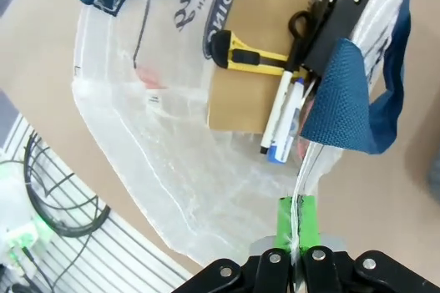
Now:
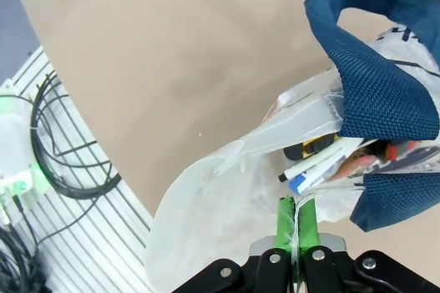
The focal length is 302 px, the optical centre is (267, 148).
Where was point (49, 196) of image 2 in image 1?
[55, 242]
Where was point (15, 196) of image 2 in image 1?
[24, 248]
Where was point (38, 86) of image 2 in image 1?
[25, 146]
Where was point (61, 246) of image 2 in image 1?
[75, 287]
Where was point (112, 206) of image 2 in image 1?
[109, 236]
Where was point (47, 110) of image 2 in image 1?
[36, 165]
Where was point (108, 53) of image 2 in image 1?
[63, 93]
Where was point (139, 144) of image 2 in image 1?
[103, 161]
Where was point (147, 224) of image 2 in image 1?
[143, 245]
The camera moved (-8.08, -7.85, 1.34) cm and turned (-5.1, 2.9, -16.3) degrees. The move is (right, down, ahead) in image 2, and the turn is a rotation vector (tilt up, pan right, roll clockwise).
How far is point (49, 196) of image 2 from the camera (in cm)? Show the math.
Match in image 1: (55, 242)
Lens distortion: too large to triangulate
Depth by eye ~ 49.1 cm
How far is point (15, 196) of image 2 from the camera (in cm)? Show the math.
Match in image 1: (24, 248)
Lens distortion: too large to triangulate
Depth by eye ~ 43.7 cm
